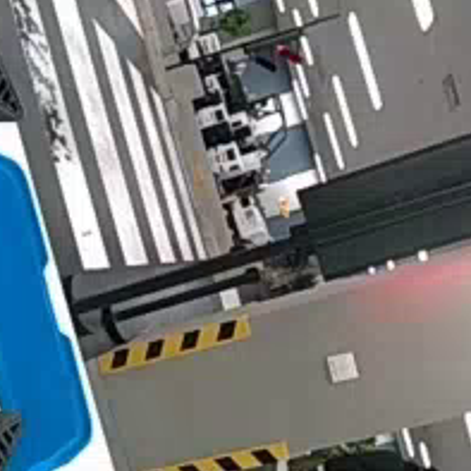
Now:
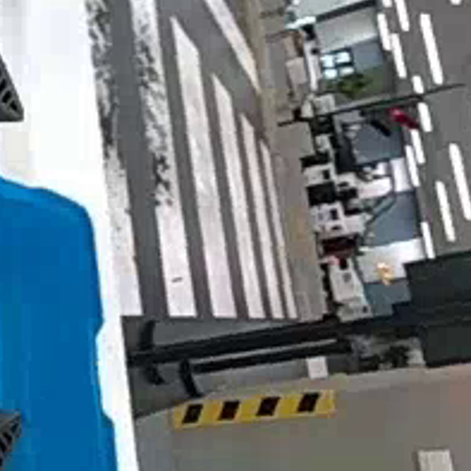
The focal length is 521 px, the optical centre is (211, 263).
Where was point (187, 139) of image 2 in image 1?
[76, 90]
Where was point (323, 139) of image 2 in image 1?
[212, 80]
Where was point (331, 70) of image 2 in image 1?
[211, 7]
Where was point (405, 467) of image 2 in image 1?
[316, 373]
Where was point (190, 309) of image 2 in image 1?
[103, 261]
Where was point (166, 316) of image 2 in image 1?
[81, 270]
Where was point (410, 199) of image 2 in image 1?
[300, 132]
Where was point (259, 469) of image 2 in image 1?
[189, 398]
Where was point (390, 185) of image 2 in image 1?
[281, 120]
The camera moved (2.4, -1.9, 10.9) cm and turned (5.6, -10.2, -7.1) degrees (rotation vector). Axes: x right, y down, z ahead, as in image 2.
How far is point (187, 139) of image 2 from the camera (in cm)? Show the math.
Match in image 1: (76, 90)
Lens distortion: small
Corrected for the turn = (76, 90) rotated by (-5.6, 10.2, 7.1) degrees = (192, 140)
Shift in x = 192 - 187 = 5 px, too small to triangulate
Depth ≈ 358.1 cm
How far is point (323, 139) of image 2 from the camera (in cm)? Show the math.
Match in image 1: (212, 80)
Lens distortion: small
Corrected for the turn = (212, 80) rotated by (-5.6, 10.2, 7.1) degrees = (324, 140)
Shift in x = 324 - 323 = 1 px, too small to triangulate
Depth ≈ 843.2 cm
